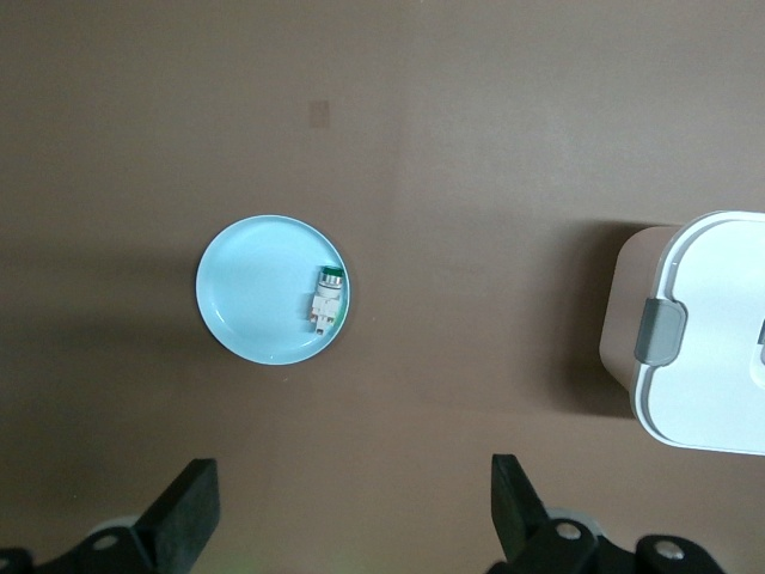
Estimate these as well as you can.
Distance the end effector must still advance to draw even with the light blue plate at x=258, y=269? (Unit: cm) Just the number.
41.0
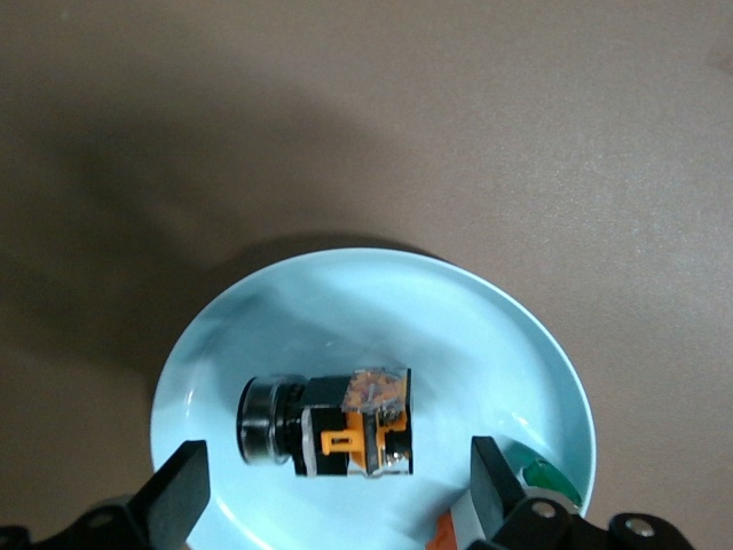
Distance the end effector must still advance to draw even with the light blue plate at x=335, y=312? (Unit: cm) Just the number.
2.6
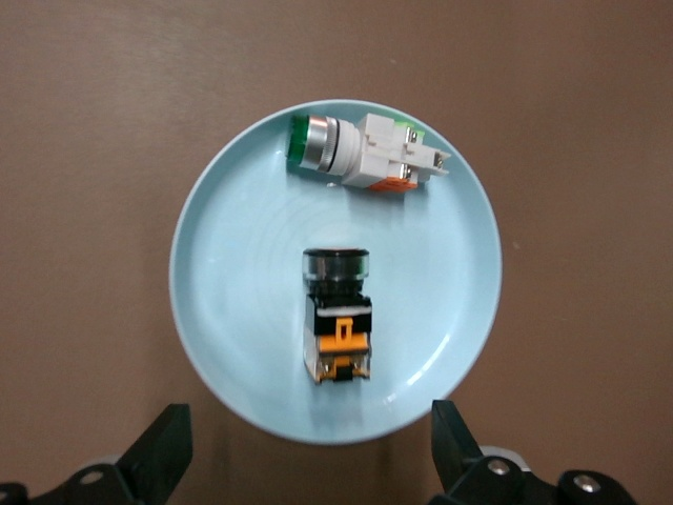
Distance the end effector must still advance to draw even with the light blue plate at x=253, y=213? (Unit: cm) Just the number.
6.2
